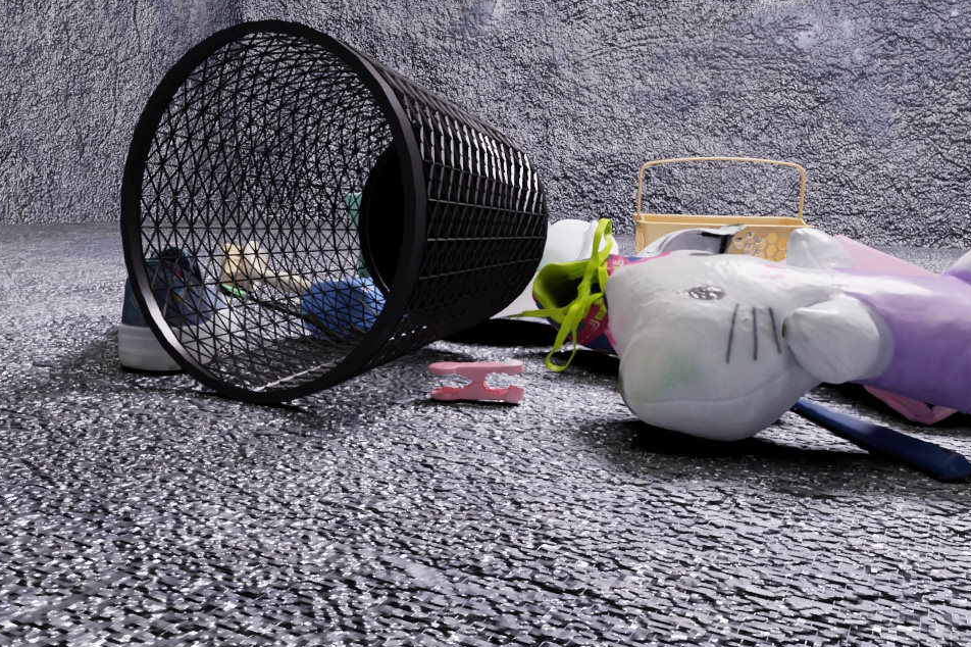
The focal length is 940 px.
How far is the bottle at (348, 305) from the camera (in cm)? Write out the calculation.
Opposite edges: (301, 307), (384, 307)
Actual size: about 7.2 cm
Size in pixels = 384 - 301 = 83 px
Distance from the camera = focal length * actual size / size in pixels = 940 * 7.2 / 83 = 81.5 cm
